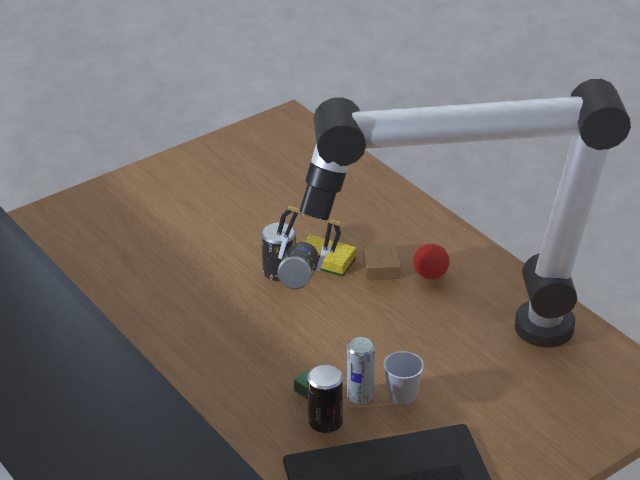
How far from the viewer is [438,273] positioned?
293.3 centimetres

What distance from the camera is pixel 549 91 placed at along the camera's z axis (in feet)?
15.80

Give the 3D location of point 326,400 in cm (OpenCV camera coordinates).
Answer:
(1.2, 29.7, 254.4)

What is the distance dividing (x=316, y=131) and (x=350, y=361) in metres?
0.44

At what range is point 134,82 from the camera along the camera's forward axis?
4.89 metres

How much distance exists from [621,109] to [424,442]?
710mm

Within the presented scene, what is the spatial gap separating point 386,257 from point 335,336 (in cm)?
24.8

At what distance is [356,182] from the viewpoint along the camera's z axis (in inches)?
128.40

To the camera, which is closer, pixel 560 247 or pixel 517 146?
pixel 560 247

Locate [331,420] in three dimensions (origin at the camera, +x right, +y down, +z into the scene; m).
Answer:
(0.022, 0.339, 2.578)

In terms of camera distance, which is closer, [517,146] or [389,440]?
[389,440]

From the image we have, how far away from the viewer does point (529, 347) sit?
109.83 inches

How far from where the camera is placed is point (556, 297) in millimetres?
2718

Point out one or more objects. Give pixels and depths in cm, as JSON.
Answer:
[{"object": "can", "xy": [325, 399], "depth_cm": 254.2}]

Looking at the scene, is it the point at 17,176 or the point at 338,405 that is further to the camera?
the point at 17,176

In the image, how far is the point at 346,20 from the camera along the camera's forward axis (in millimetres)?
5245

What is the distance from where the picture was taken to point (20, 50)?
5083 millimetres

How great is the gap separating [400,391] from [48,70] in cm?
274.6
